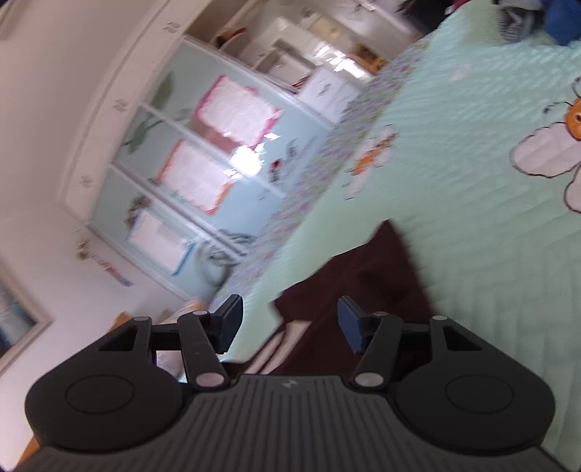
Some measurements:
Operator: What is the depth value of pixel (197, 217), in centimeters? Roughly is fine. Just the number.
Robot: 231
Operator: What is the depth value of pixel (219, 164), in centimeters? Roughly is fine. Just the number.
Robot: 217
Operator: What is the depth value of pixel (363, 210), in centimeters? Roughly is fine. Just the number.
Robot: 33
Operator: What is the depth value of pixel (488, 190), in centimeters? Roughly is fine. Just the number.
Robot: 14
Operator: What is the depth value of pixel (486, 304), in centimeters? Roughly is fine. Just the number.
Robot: 11
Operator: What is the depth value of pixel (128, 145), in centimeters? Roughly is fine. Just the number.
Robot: 210
